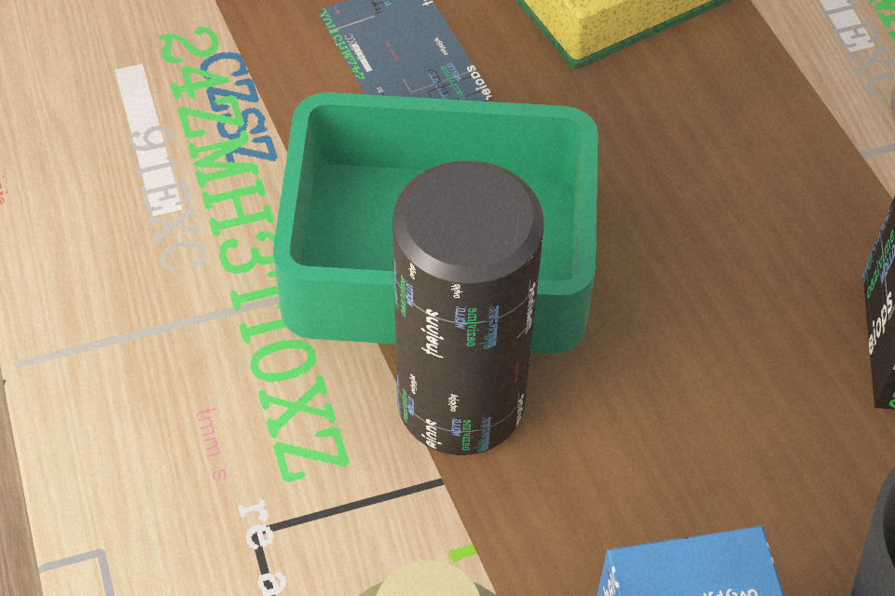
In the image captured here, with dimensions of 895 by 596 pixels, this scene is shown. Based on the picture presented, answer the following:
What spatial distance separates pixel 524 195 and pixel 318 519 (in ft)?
0.546

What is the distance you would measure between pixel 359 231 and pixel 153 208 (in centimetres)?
9.4

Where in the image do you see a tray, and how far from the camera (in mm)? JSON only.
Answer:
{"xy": [364, 183], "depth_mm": 737}

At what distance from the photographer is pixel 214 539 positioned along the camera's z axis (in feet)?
2.114

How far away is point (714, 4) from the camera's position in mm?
799

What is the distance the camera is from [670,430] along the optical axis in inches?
26.50

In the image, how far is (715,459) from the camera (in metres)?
0.666

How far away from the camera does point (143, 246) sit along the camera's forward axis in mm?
721

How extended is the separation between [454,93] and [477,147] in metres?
0.054

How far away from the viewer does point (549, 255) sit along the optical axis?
717 millimetres

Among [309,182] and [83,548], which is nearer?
[83,548]

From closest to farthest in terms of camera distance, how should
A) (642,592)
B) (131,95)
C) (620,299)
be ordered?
(642,592) < (620,299) < (131,95)

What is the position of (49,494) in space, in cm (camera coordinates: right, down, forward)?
(-16.0, 7.9, 65.4)

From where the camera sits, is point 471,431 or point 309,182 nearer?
point 471,431

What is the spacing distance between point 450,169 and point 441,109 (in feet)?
0.441

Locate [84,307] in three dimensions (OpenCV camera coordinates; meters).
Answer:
(-0.157, 0.004, 0.703)

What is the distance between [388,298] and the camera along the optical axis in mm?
665

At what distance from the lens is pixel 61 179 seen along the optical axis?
74.1 cm
